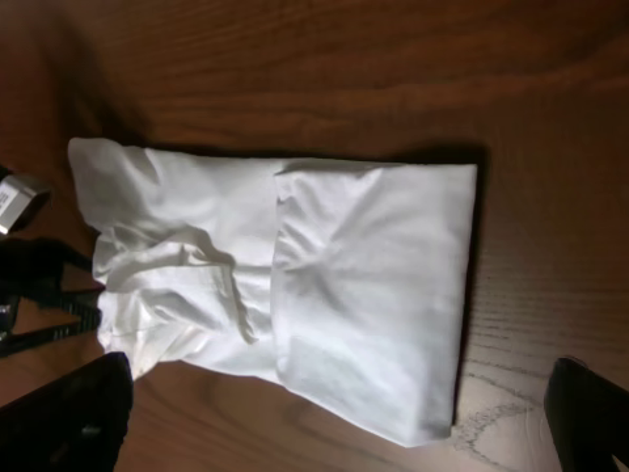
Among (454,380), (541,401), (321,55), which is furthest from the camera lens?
(321,55)

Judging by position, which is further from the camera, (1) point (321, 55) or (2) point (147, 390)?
(2) point (147, 390)

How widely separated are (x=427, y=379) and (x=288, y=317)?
4.30 inches

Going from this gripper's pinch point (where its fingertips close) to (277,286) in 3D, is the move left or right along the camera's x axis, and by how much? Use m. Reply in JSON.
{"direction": "left", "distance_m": 0.033}

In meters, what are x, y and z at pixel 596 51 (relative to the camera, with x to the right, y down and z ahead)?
(0.147, -0.096, 0.210)

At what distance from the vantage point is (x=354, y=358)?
298 mm

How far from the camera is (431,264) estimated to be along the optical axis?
0.262 m

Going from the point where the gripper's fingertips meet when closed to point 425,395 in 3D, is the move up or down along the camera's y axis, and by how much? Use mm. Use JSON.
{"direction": "down", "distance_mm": 70}

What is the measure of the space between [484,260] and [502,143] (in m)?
0.069

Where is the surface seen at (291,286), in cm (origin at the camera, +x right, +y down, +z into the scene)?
(-1.6, 3.7, 31.7)

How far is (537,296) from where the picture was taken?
23.7 cm

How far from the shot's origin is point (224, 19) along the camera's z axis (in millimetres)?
339

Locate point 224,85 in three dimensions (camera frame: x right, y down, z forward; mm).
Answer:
(-72, -121, 345)

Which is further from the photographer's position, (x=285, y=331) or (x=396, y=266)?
(x=285, y=331)

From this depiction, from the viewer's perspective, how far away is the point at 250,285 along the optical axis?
0.339m

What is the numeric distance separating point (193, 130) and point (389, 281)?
0.703 ft

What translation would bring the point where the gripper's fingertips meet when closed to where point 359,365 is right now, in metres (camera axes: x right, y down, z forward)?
(0.026, 0.056, 0.202)

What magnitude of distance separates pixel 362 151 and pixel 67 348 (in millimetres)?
440

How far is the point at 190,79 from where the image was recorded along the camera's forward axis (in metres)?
0.365

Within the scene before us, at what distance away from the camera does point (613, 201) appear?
0.213 metres

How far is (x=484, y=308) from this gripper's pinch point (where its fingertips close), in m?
0.188

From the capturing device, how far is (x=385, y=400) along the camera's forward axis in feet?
0.947

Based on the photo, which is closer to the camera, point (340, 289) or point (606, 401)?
point (606, 401)

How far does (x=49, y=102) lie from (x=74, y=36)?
0.269 feet

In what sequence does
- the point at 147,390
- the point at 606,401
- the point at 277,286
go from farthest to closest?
the point at 147,390
the point at 277,286
the point at 606,401

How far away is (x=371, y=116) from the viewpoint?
28.0 centimetres
